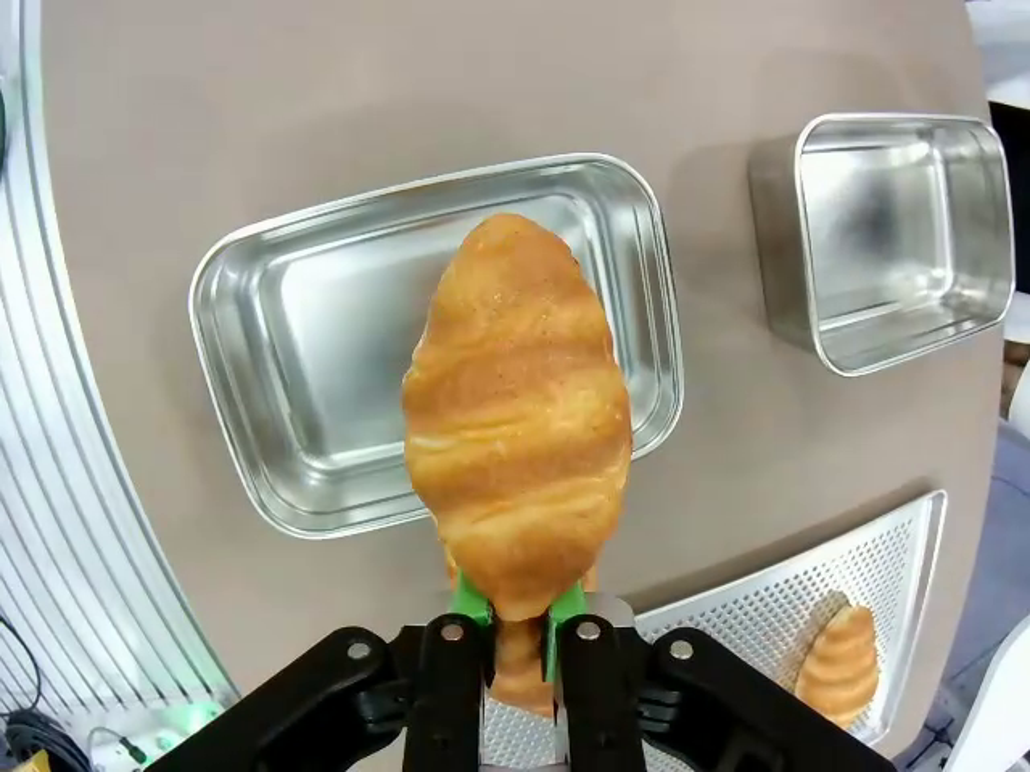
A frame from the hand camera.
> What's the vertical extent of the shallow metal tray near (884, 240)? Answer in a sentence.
As it sits, the shallow metal tray near (884, 240) is 2.2 inches tall.
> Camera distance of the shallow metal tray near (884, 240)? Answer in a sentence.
The estimated depth of the shallow metal tray near (884, 240) from the camera is 11.7 inches.
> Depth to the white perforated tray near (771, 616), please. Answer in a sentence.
The camera is separated from the white perforated tray near (771, 616) by 14.2 inches.
